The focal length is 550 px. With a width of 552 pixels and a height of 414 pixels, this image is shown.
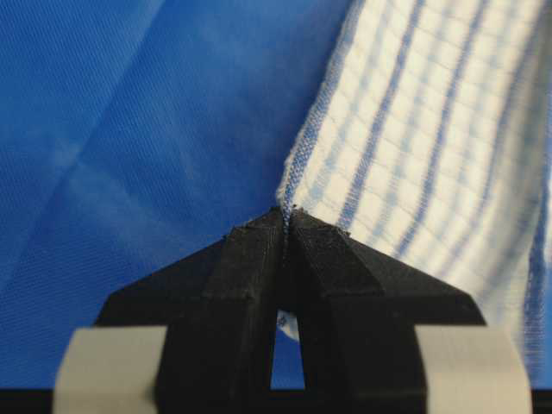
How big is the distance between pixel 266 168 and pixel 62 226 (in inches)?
3.39

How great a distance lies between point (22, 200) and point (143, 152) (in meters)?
0.051

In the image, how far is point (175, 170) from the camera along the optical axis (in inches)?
8.98

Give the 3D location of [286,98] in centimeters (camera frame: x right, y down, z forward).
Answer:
(0.9, -4.5, 23.7)

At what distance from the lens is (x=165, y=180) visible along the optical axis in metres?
0.227

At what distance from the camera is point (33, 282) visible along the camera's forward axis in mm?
214

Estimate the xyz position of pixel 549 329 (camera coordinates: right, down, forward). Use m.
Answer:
(0.114, 0.051, 0.219)

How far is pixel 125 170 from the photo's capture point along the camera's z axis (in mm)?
227

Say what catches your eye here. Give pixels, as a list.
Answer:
- towel (414, 130)

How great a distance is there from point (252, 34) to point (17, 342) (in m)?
0.159

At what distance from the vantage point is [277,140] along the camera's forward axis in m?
0.234

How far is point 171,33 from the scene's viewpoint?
239mm

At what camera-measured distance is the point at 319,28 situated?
9.62 inches

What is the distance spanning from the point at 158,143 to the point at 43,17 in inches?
2.94

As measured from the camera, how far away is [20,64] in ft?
0.753
